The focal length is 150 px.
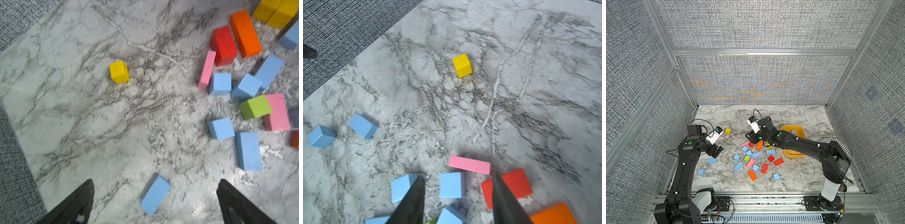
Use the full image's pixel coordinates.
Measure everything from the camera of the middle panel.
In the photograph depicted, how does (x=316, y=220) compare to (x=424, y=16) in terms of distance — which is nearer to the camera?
(x=316, y=220)

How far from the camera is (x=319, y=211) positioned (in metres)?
0.299

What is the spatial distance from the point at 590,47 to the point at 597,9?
0.108 m

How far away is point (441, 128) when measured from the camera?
29.5 cm

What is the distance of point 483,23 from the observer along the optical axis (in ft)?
1.216

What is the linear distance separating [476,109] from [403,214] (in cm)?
23.6

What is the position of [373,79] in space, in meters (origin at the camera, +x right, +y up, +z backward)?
(-0.202, 0.079, -0.395)

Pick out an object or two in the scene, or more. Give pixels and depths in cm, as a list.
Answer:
- blue cube [451, 185]: 22.4 cm

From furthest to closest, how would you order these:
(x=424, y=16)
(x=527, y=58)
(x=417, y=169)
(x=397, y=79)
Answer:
(x=424, y=16) > (x=397, y=79) > (x=527, y=58) > (x=417, y=169)

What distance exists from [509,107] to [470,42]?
18.4cm

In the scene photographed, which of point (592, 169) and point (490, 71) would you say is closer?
point (592, 169)

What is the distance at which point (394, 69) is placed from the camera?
1.281 feet

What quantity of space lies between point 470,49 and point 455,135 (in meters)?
0.193

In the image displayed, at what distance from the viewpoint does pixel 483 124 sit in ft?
0.905

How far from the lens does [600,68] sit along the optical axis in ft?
0.836

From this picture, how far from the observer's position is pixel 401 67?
0.387 metres

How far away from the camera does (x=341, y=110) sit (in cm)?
38.3

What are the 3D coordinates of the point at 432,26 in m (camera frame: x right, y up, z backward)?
(-0.057, 0.226, -0.416)
